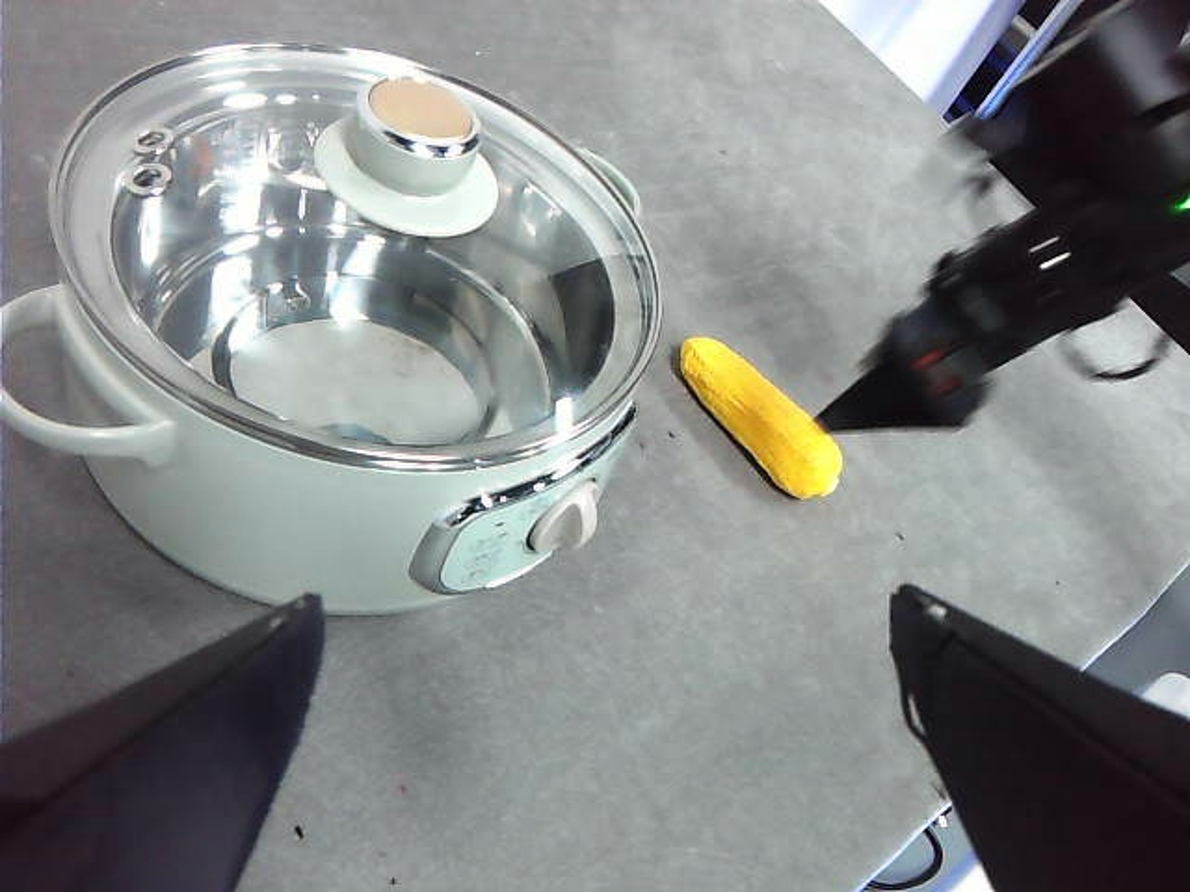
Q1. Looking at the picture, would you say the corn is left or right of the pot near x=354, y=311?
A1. Right

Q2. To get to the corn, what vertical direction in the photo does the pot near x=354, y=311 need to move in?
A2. Down

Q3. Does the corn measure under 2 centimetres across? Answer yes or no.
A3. No

